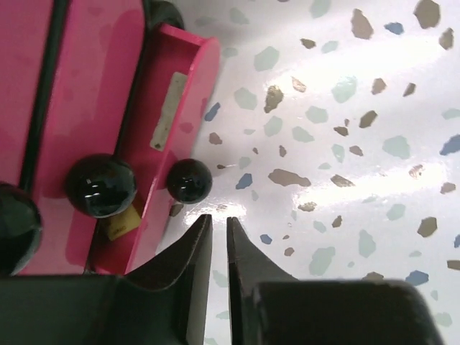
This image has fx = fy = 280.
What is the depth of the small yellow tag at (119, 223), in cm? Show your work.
Physical size: about 2.9 cm
Endpoints: (105, 232), (138, 213)
Size in pixels = sqrt((138 - 105)^2 + (232 - 213)^2) = 38 px
Distance = focal length * physical size / size in pixels = 280 * 2.9 / 38 = 21.4 cm
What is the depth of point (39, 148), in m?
0.106
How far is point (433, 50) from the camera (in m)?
0.182
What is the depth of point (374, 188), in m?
0.203
